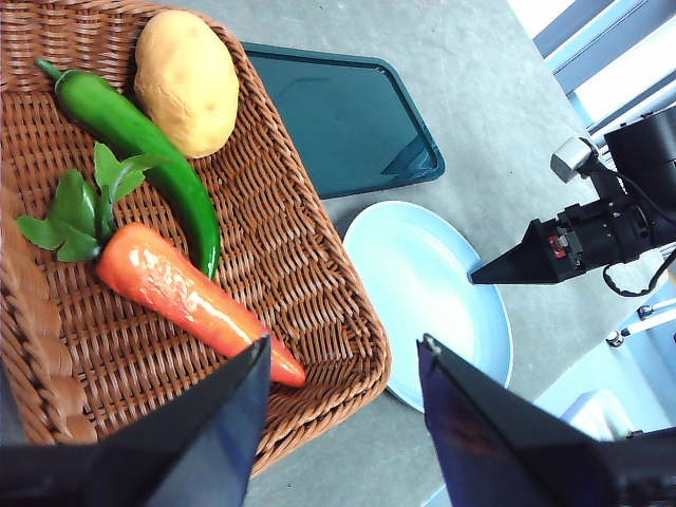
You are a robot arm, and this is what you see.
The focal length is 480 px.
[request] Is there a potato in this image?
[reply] Yes
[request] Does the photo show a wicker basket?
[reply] Yes
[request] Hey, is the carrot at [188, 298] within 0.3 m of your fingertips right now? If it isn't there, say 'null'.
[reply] Yes
